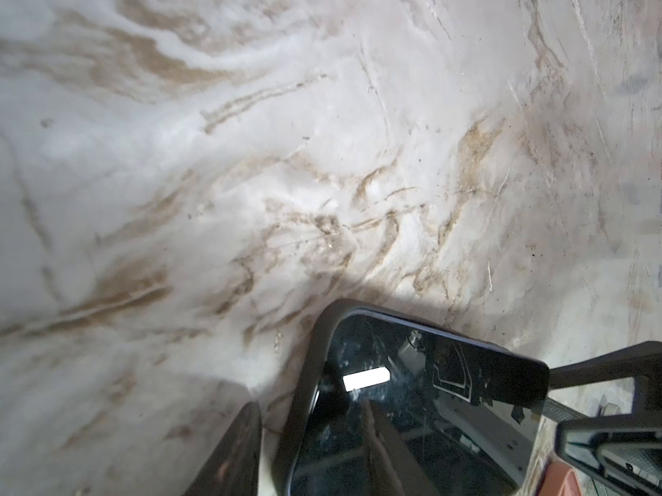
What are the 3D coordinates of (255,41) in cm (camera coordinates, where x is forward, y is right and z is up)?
(9.5, -2.6, 6.5)

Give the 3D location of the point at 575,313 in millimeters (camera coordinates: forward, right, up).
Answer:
(265, 218, -56)

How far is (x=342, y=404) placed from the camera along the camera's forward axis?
0.10 m

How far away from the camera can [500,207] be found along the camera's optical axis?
18.8 cm

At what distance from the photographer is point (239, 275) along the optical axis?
0.09 metres

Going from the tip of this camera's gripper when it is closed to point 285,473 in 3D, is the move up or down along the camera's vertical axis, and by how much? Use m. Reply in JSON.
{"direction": "down", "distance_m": 0.018}

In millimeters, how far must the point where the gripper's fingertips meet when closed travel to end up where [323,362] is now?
19

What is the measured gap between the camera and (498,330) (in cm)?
18.9

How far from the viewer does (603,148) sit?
11.83 inches

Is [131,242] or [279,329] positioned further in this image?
[279,329]

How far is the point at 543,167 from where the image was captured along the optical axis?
0.22 metres

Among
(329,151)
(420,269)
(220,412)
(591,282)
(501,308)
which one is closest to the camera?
(220,412)

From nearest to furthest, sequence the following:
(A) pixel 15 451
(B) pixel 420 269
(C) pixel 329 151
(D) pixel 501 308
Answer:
1. (A) pixel 15 451
2. (C) pixel 329 151
3. (B) pixel 420 269
4. (D) pixel 501 308

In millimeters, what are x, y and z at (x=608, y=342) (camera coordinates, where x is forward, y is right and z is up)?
(323, 300, -97)

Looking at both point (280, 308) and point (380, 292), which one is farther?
point (380, 292)

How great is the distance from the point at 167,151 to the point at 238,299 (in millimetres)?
47

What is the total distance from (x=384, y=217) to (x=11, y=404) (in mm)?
131

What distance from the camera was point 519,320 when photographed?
205mm

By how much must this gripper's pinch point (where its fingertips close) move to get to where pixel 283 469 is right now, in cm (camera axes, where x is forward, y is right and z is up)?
(0.3, -0.9, -1.8)

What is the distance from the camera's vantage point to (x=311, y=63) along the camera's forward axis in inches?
4.25

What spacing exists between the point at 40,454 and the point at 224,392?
0.149ft

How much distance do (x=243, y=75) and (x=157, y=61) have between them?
25mm

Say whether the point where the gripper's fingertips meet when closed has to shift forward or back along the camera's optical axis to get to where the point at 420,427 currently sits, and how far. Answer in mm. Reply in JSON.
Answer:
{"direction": "forward", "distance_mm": 28}

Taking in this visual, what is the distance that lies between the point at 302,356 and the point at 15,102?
104mm

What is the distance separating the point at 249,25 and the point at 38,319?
101mm

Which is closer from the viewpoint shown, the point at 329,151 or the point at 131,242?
the point at 131,242

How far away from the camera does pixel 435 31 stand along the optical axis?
15.0 centimetres
